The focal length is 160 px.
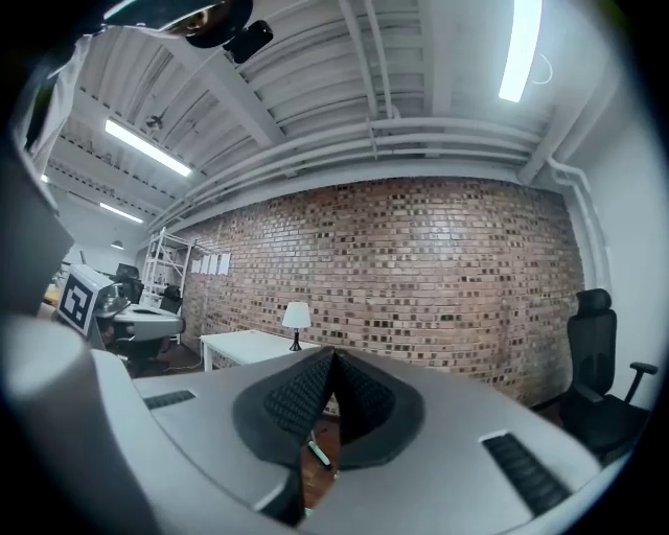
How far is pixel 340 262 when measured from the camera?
52.52 inches

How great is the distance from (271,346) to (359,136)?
6.846 ft

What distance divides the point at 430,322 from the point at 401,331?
22.4 cm

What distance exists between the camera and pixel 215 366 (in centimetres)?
152.6

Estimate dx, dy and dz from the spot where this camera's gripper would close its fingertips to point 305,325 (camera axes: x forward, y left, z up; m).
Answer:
(0.939, 0.190, -0.367)

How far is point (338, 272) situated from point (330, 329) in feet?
1.591

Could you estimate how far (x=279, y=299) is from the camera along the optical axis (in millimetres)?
1437

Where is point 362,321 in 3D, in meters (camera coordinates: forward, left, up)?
(1.180, -0.221, -0.439)

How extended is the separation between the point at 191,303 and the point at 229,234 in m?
1.284

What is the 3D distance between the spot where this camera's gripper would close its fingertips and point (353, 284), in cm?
117.1

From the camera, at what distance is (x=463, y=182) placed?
112.3 centimetres

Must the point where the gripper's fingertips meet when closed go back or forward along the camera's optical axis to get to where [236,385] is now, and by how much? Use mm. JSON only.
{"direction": "back", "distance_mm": 55}

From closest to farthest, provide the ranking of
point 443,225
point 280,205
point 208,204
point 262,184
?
point 443,225, point 280,205, point 262,184, point 208,204

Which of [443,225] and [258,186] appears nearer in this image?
[443,225]

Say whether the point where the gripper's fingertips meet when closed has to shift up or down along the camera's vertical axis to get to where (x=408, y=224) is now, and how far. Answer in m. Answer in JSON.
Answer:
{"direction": "up", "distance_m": 0.400}

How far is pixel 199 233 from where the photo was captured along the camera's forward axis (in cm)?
222.1

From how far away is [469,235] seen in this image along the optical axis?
1040 millimetres

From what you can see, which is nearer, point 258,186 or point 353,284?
point 353,284

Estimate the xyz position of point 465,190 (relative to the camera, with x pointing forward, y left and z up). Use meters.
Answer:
(1.106, -1.207, 0.686)

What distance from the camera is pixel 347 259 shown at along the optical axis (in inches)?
52.00

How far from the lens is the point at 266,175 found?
1.599 meters

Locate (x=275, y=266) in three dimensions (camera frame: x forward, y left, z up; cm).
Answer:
(152.8, 59.2, -1.6)

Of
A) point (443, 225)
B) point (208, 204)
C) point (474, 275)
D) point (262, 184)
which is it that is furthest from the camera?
point (208, 204)

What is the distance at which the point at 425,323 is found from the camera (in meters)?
1.033

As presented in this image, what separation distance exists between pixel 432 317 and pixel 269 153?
2.028 metres

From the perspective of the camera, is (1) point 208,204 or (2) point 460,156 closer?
(2) point 460,156
